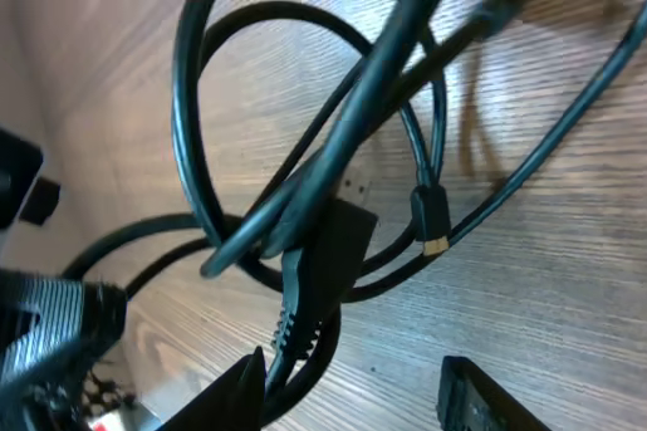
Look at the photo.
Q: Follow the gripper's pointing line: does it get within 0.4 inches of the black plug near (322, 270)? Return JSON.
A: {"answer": false}
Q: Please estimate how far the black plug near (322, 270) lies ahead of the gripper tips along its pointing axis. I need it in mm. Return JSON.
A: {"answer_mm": 12}
